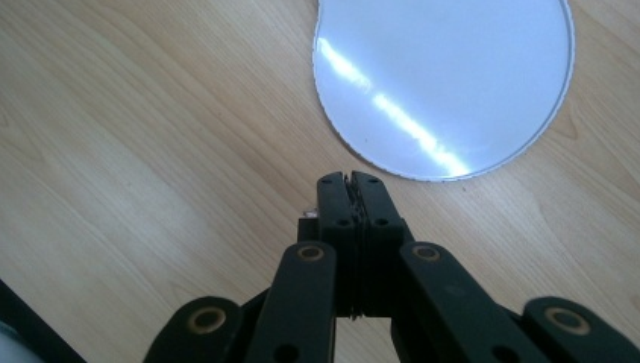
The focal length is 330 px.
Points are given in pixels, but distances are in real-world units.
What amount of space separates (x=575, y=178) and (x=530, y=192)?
0.032m

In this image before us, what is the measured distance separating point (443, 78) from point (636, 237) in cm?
17.4

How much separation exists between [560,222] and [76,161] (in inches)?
14.31

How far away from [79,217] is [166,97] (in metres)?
0.119

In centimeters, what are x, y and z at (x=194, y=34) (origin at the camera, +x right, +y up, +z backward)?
(-9.2, 10.9, -24.1)

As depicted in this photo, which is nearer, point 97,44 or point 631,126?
point 631,126

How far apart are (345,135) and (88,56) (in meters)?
0.205

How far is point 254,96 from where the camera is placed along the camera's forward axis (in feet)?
0.791

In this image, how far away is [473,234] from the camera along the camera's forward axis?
9.29 inches

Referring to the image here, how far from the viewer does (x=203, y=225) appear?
25.1cm

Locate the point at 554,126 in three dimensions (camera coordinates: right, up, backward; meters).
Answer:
(0.163, 0.038, -0.228)

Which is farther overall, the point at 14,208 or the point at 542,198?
the point at 14,208

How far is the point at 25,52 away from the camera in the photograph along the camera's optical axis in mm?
253

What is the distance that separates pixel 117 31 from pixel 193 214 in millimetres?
150

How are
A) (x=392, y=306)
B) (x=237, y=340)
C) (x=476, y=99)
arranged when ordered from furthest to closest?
1. (x=476, y=99)
2. (x=392, y=306)
3. (x=237, y=340)

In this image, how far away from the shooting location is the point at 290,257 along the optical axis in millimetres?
71

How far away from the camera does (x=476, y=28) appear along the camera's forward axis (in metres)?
0.217

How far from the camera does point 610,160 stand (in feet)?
0.743

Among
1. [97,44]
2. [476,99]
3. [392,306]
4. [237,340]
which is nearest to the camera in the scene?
[237,340]

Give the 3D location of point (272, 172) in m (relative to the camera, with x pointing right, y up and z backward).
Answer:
(-0.035, 0.007, -0.244)

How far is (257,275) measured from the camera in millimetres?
250

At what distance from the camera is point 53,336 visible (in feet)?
0.920

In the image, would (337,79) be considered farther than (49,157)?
No
